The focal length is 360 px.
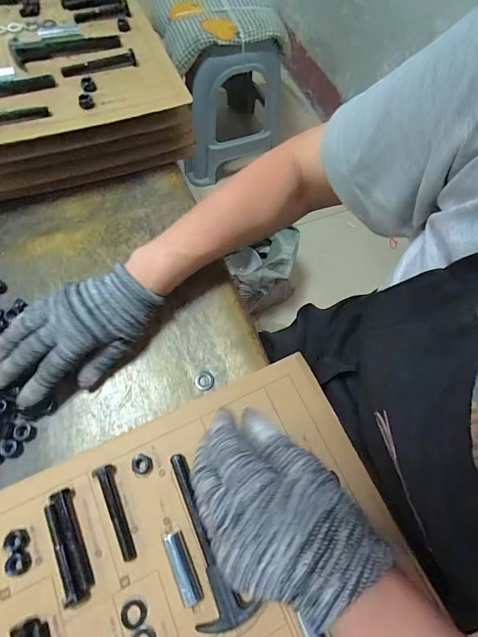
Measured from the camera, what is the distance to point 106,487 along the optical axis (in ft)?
1.01

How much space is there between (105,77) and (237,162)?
3.695ft

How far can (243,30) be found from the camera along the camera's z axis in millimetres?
1087

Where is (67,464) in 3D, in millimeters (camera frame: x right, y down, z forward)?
(-154, 131, 327)

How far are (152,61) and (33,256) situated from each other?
28.6 cm

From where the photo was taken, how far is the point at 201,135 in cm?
138.0

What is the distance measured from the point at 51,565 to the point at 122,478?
0.263ft

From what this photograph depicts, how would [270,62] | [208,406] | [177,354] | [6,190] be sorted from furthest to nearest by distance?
[270,62], [6,190], [177,354], [208,406]

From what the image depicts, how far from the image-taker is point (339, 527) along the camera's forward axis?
0.20m

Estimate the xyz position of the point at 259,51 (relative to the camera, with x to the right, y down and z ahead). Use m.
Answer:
(0.067, -0.869, 1.145)

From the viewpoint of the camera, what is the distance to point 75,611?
0.934ft

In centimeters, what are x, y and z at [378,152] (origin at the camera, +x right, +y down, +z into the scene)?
(10.5, -12.5, 26.8)

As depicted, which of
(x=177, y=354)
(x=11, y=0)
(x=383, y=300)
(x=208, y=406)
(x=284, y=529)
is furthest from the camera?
(x=11, y=0)

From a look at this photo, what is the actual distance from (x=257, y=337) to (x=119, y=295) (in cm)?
14.9

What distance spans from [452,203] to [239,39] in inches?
46.20

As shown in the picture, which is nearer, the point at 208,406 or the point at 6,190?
the point at 208,406

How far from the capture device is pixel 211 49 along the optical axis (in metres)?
1.06

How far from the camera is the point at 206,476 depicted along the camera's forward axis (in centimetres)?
23.0

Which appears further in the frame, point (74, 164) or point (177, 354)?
point (74, 164)

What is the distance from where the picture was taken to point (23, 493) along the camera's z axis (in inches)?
12.47

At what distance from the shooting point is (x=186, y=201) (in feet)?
1.53

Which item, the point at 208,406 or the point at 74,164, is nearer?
the point at 208,406

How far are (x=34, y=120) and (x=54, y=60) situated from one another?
0.355 ft
